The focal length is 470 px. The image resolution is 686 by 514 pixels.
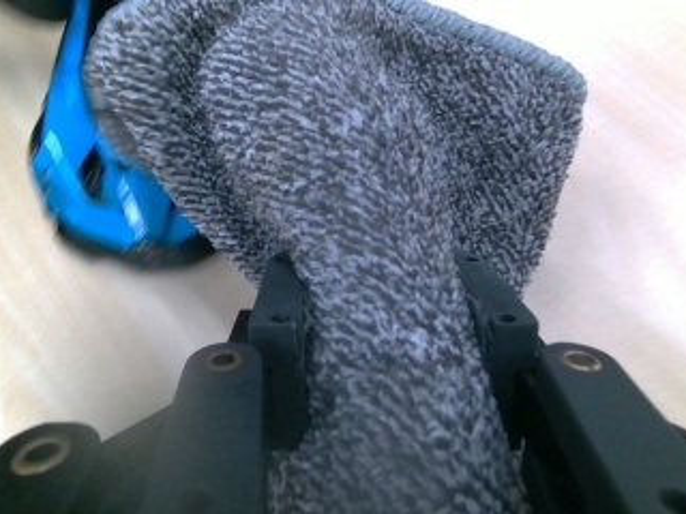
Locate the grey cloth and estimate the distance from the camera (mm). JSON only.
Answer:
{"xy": [371, 202], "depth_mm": 82}

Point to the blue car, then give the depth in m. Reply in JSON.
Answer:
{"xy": [82, 183], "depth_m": 0.129}

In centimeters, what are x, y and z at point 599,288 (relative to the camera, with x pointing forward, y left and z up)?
(14.7, -8.0, -1.0)

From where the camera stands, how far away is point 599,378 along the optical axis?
66 mm

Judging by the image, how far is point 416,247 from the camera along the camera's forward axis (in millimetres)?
81

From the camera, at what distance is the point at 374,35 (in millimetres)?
97

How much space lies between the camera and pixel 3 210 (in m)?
0.15

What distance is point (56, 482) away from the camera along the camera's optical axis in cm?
5.0

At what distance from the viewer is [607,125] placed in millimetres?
174

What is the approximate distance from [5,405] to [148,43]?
0.345 ft

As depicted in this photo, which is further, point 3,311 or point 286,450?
point 3,311

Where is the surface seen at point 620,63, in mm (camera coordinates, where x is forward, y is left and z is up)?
(187, -111, 77)

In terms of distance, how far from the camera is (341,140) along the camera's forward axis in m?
0.09

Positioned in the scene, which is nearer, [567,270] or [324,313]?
[324,313]

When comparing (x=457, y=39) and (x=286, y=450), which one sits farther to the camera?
(x=457, y=39)

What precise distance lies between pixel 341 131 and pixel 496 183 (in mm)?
37

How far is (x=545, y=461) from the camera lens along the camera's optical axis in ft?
0.21

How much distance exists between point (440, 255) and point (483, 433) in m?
0.03

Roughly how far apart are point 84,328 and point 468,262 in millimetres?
110
